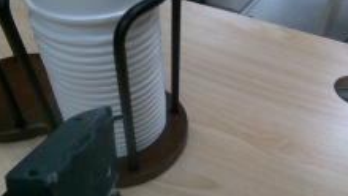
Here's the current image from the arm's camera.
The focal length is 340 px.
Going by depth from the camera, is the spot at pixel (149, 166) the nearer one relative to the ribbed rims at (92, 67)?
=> No
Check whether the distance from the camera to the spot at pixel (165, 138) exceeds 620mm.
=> No
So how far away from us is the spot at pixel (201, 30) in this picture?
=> 40.5cm
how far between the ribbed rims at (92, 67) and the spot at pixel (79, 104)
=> 3.4cm
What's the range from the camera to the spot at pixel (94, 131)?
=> 8.6cm
